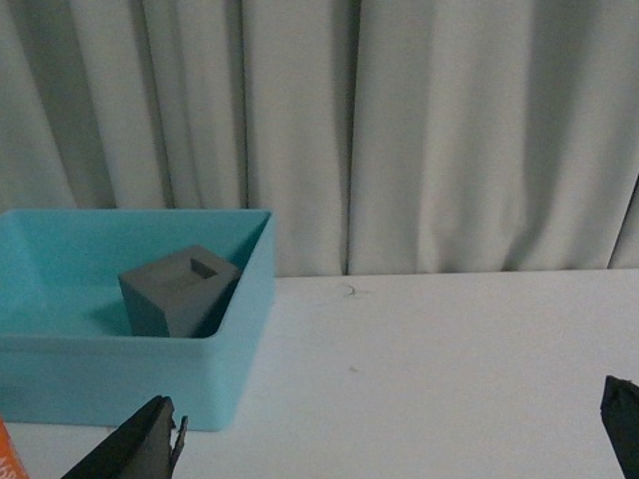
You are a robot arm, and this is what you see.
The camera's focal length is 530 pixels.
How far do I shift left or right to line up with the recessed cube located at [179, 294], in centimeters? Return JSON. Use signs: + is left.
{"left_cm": 13.9}

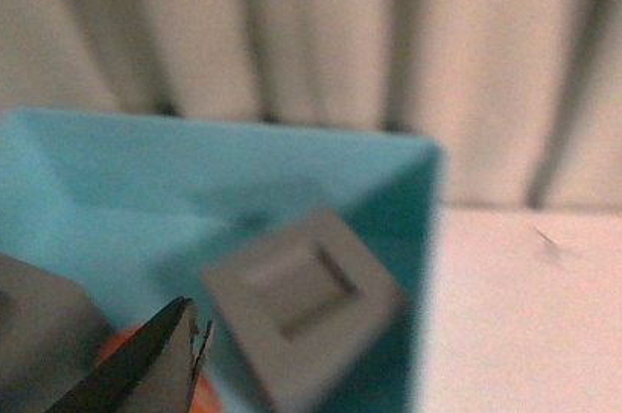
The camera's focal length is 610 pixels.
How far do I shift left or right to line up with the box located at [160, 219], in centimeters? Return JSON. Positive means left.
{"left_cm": 17.3}

